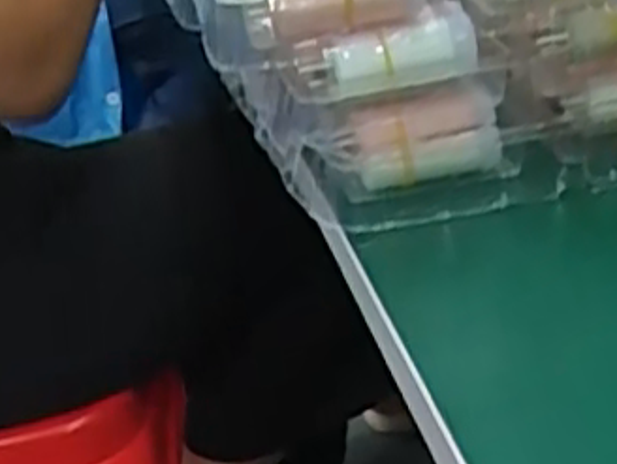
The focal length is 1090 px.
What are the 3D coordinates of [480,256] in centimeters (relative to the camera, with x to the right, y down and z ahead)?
(7.5, 1.1, 47.1)

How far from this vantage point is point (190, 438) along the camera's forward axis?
875 mm

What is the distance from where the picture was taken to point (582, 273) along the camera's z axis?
49.3 centimetres

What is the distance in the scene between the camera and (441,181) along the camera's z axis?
46.7 centimetres

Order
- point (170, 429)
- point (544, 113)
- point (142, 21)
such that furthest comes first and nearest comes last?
1. point (142, 21)
2. point (170, 429)
3. point (544, 113)

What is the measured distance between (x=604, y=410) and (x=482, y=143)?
17.0cm

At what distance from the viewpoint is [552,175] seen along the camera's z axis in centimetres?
45.7

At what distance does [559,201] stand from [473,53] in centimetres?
7.3

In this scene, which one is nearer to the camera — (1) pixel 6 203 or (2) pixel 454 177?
(2) pixel 454 177

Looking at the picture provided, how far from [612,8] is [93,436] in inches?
18.72

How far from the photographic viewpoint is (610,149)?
0.475m

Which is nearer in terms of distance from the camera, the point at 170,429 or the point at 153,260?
the point at 153,260

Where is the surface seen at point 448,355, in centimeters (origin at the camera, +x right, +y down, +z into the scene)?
(6.7, 5.9, 51.4)

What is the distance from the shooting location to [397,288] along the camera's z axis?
477mm

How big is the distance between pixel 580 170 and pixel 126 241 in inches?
12.53

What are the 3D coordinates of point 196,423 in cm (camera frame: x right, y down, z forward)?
(-8.9, 15.3, 86.8)

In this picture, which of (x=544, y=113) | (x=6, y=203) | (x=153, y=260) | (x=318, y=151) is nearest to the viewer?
(x=318, y=151)

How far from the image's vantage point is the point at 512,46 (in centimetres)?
45.6

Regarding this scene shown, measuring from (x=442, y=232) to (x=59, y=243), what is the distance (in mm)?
301

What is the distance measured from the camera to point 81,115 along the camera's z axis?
126.9cm

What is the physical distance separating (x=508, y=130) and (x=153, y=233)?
11.04 inches

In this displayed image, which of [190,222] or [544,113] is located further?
[190,222]

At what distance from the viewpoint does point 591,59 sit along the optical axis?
463 millimetres
